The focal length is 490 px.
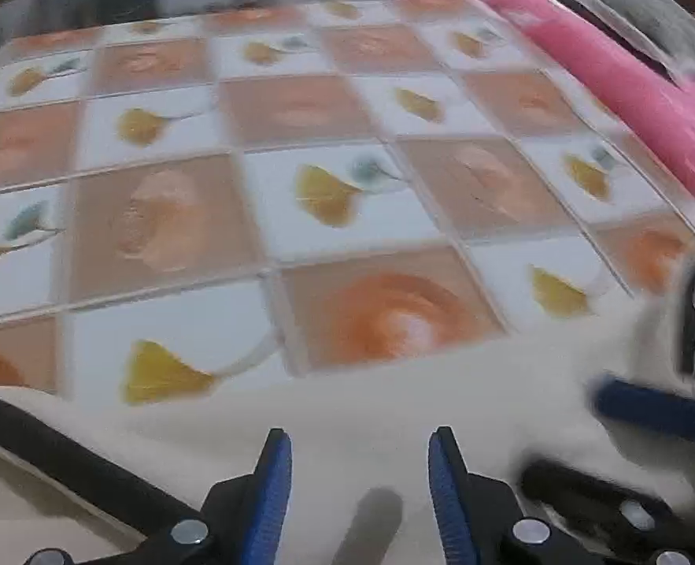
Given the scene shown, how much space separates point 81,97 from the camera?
0.988 ft

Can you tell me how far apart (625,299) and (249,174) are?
0.747 feet

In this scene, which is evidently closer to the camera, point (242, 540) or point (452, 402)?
point (242, 540)

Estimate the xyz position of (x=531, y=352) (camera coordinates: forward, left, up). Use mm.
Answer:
(189, -76, -28)

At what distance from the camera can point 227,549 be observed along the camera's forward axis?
0.073 m

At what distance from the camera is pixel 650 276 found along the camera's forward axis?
0.264 m

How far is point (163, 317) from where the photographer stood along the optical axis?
199mm

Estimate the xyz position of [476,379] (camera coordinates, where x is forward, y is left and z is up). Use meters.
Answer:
(0.177, -0.049, -0.036)

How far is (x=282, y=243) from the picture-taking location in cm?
23.6

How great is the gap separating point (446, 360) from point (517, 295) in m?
0.077

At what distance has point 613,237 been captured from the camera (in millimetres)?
283

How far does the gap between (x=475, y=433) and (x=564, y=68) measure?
437 mm

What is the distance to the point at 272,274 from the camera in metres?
0.223

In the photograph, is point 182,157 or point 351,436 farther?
point 182,157

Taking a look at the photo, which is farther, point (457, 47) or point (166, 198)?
point (457, 47)

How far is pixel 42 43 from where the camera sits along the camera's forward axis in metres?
0.353

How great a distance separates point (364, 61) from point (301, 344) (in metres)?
0.283
